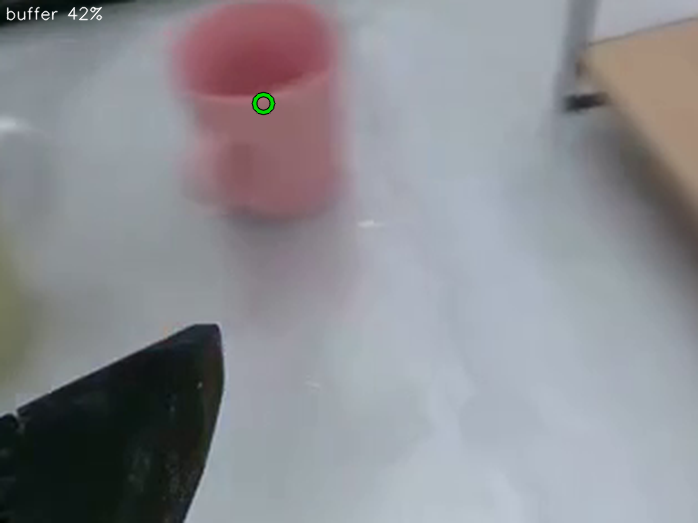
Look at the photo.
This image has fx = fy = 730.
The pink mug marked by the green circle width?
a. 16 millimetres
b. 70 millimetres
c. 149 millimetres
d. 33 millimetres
b.
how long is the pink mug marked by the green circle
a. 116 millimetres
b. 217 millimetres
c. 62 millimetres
a.
